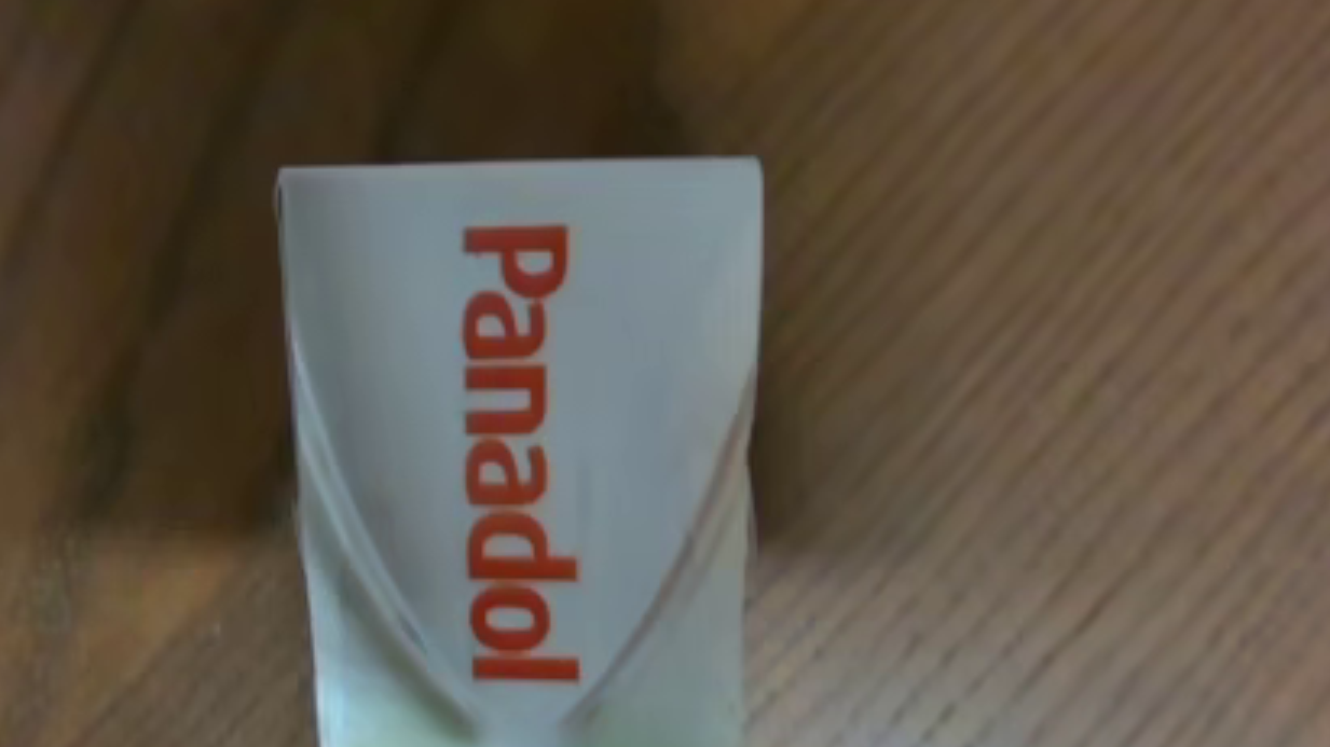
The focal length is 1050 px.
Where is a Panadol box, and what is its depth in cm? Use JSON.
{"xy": [519, 292], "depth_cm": 10.6}
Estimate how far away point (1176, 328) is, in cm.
13.4
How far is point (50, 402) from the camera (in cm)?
13.9
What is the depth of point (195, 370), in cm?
13.8
